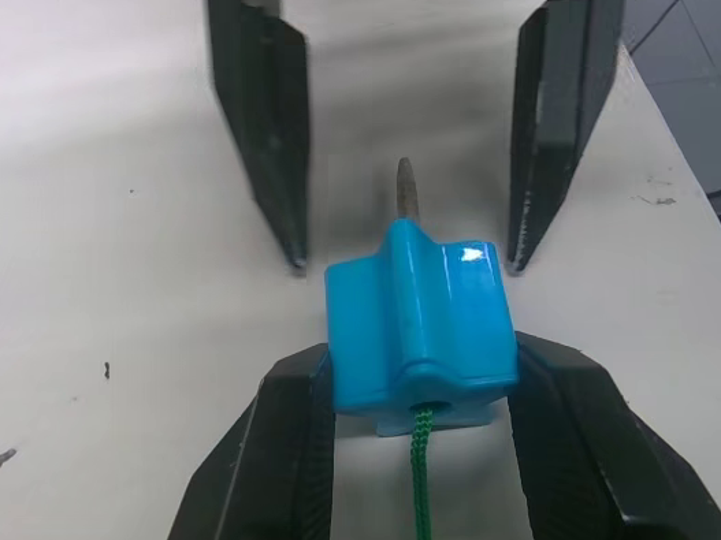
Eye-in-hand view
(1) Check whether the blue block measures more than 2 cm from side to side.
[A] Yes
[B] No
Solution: A
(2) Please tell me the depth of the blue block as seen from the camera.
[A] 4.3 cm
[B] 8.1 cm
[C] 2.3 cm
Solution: B
